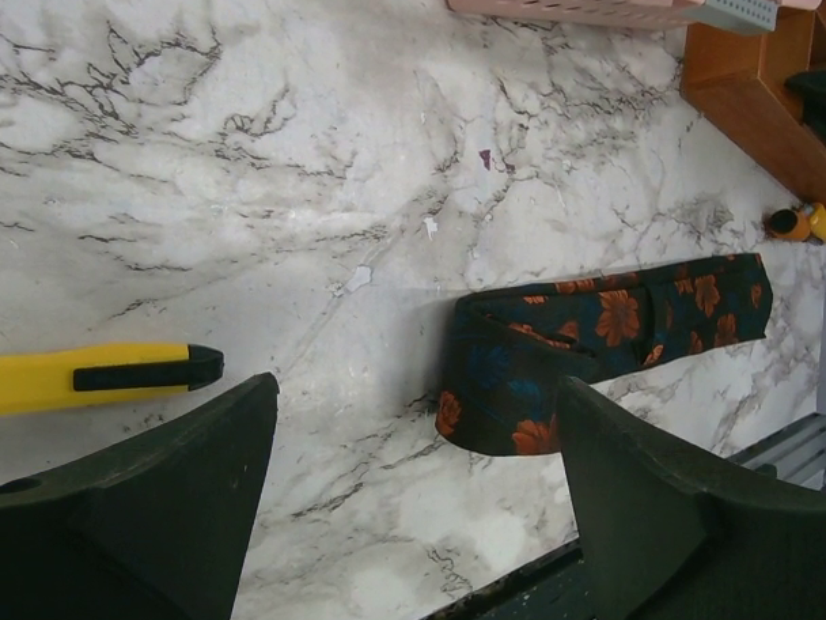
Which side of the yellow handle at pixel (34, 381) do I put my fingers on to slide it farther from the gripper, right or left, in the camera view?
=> right
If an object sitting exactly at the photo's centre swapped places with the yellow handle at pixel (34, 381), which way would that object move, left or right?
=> left
